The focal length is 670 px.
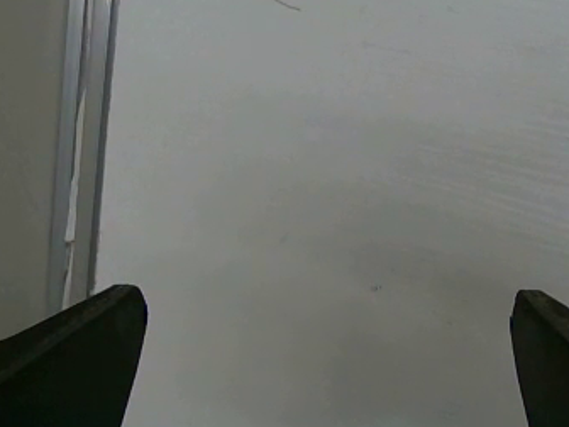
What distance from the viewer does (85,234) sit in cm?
39.2

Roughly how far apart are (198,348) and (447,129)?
0.578ft

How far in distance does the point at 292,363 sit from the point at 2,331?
19.0 cm

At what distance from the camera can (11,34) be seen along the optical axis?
1.189 ft

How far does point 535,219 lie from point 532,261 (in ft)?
0.063

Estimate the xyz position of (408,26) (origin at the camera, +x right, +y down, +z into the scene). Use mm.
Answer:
(54, -80, 284)

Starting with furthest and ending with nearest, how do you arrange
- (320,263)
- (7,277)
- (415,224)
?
(7,277) → (320,263) → (415,224)

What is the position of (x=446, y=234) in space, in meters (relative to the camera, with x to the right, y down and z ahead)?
(0.073, 0.010, 0.296)

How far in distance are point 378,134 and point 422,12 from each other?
0.183ft

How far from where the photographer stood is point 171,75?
334 mm

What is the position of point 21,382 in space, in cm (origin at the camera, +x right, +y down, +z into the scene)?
(-3.8, 2.5, 10.0)

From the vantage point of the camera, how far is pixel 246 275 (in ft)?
1.116

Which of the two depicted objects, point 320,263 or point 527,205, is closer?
point 527,205

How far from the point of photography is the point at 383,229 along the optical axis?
30.7 cm

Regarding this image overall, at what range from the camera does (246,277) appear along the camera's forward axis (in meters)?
0.341

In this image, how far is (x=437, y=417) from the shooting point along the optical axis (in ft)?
1.035

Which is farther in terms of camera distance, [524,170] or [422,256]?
[422,256]

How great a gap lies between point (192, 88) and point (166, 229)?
0.074 metres

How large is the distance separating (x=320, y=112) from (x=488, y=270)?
10.5 centimetres

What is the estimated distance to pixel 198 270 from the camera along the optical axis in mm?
351

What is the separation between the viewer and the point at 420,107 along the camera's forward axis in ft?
0.947

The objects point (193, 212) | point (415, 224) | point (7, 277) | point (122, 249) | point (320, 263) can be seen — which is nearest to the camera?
point (415, 224)
